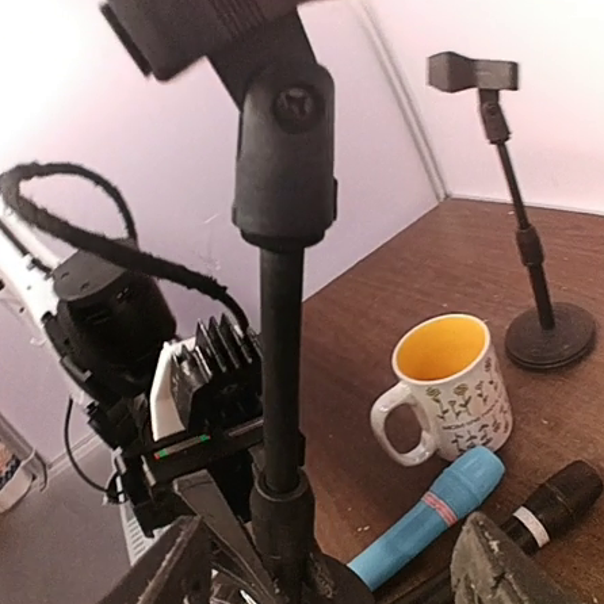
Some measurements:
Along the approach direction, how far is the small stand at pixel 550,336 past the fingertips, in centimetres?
34.3cm.
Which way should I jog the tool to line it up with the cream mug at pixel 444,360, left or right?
Right.
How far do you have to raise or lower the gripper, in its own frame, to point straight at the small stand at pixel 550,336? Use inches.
Down: 5.6in.
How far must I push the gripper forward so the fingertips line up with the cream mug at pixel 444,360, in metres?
0.307m.
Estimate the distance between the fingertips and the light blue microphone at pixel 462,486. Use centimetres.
29.8cm.
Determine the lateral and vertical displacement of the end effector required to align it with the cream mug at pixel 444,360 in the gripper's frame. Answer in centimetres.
Right: 11.4cm; down: 14.6cm.
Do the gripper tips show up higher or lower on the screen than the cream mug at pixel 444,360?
Lower.
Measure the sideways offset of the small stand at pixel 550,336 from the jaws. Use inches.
Right: 9.7in.
